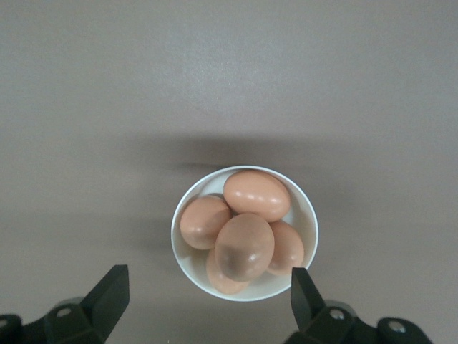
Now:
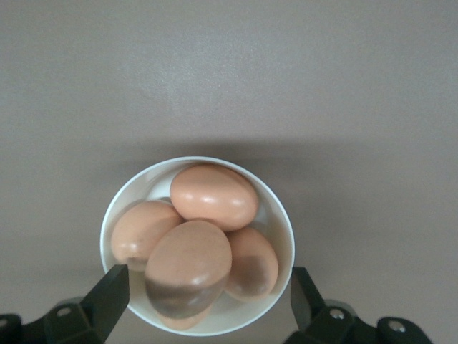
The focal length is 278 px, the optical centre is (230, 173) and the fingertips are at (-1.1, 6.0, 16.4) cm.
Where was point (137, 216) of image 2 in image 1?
[199, 208]
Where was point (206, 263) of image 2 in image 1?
[259, 245]
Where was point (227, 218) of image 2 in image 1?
[268, 212]
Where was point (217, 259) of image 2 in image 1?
[266, 242]
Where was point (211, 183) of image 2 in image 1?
[256, 185]
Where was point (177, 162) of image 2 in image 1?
[231, 168]
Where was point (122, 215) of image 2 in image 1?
[187, 207]
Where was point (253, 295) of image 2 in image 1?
[284, 271]
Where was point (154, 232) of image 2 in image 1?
[214, 220]
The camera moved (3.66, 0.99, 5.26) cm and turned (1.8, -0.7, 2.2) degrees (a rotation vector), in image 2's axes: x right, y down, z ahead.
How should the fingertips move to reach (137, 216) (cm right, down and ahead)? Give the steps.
In image 1: (199, 208)
Lens distortion: small
Without the rotation = (199, 208) rotated by (-1.8, 0.7, -2.2) degrees = (204, 218)
Parallax in x = 204 − 137 = 67 px
Pixels from centre = 204 − 230 = -26 px
Depth = (focal length × move right − pixels from centre × move ahead) ÷ parallax = (278 × 3.66 − (-26) × 5.26) ÷ 67 = (1017.48 − (-136.76)) ÷ 67 = 1154.24 ÷ 67 = 17.2 cm
Right of the camera = (x − centre x) × depth ÷ focal length = (137 − 230) × 17.2 ÷ 278 = -5.8 cm
Down from the camera = (y − centre y) × depth ÷ focal length = (216 − 173) × 17.2 ÷ 278 = 2.7 cm
From the fingertips = (right, down, depth) − fingertips = (-5.8, 2.7, 17.2) − (-1.1, 6.0, 16.4) = (-4.7, -3.3, 0.8) cm
Between the fingers? no
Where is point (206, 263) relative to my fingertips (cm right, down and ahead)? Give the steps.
In image 1: (259, 245)
Lens distortion: small
Without the rotation = (259, 245) rotated by (-1.8, 0.7, -2.2) degrees = (266, 253)
Parallax in x = 266 − 206 = 60 px
Pixels from centre = 266 − 230 = 36 px
Depth = (focal length × move right − pixels from centre × move ahead) ÷ parallax = (278 × 3.66 − 36 × 5.26) ÷ 60 = (1017.48 − 189.36) ÷ 60 = 828.12 ÷ 60 = 13.8 cm
Right of the camera = (x − centre x) × depth ÷ focal length = (206 − 230) × 13.8 ÷ 278 = -1.2 cm
Down from the camera = (y − centre y) × depth ÷ focal length = (263 − 173) × 13.8 ÷ 278 = 4.5 cm
From the fingertips = (right, down, depth) − fingertips = (-1.2, 4.5, 13.8) − (-1.1, 6.0, 16.4) = (-0.1, -1.5, -2.6) cm
Between the fingers? maybe
